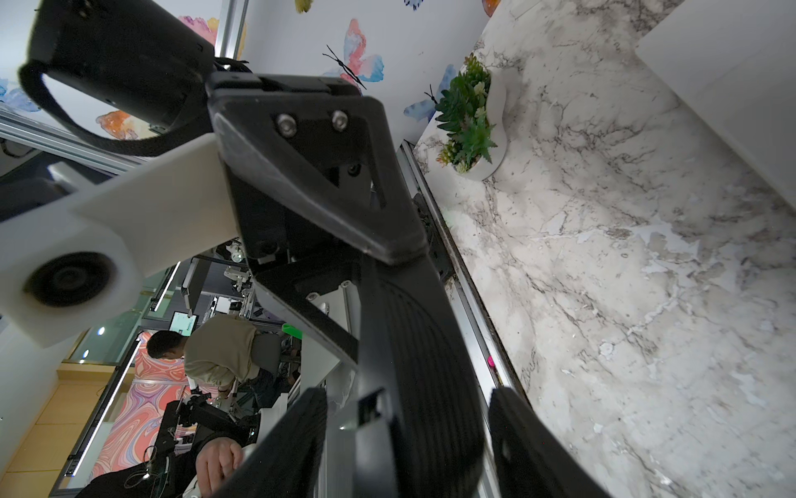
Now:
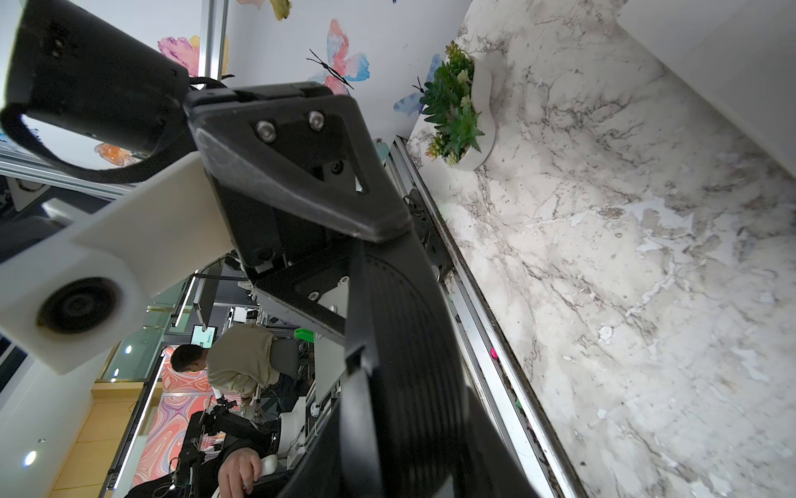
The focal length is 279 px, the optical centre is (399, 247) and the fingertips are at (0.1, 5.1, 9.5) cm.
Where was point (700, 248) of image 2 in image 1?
[704, 274]
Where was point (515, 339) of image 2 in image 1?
[514, 349]
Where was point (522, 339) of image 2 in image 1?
[521, 350]
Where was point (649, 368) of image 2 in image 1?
[648, 386]
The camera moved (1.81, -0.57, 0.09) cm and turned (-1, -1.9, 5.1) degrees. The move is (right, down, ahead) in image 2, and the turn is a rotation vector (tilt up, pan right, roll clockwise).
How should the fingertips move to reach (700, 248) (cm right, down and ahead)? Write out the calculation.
In image 1: (704, 274)
Lens distortion: small
Corrected for the turn = (704, 274) rotated by (1, 1.9, -5.1) degrees = (726, 241)
Disparity in x = 726 - 700 = 26 px
Pixels from centre = 726 - 399 = 327 px
Depth = (focal length * move right - pixels from centre * move ahead) / disparity = (279 * 1.81 - 327 * 0.09) / 26 = (504.99 - 29.43) / 26 = 475.56 / 26 = 18.3 cm
Right of the camera = (x - centre x) * depth / focal length = (700 - 399) * 18.3 / 279 = 19.7 cm
Down from the camera = (y - centre y) * depth / focal length = (248 - 247) * 18.3 / 279 = 0.1 cm
From the fingertips = (right, down, depth) - fingertips = (19.7, 0.1, 18.3) - (0.1, 5.1, 9.5) = (19.6, -5.0, 8.8) cm
Would closing now pinch that exact spot? no
